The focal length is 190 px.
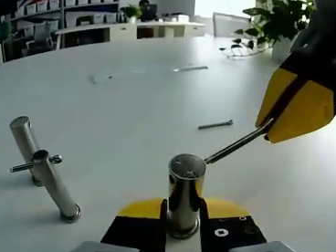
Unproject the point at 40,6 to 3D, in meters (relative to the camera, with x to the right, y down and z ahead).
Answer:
(-3.275, -2.892, 3.378)

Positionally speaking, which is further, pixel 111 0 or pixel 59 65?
pixel 111 0

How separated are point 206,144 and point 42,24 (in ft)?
17.370

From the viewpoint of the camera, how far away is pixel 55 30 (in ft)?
12.297

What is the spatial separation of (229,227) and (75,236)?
114 mm

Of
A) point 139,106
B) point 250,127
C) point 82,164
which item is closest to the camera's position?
point 82,164

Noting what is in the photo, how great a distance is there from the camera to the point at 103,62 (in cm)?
52.1

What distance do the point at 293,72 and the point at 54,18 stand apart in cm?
536.8

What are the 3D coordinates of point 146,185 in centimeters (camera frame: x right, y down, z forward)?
(-1.9, 5.4, 16.7)

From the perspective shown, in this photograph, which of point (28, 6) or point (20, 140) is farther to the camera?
point (28, 6)

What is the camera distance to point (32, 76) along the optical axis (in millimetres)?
431

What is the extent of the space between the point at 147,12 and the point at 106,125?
3.735 meters

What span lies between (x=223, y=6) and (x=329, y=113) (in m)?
3.890

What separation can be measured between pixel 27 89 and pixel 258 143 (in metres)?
0.473

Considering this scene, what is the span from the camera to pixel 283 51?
0.615m

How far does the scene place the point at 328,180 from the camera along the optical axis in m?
0.157

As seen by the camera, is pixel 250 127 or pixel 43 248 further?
pixel 250 127

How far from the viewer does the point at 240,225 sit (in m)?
0.075

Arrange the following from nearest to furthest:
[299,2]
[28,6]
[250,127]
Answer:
[250,127] < [299,2] < [28,6]

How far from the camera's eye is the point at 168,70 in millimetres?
455

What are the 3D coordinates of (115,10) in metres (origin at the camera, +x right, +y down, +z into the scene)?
(-1.424, -2.993, 4.292)

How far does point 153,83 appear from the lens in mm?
378

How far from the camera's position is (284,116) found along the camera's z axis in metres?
0.100
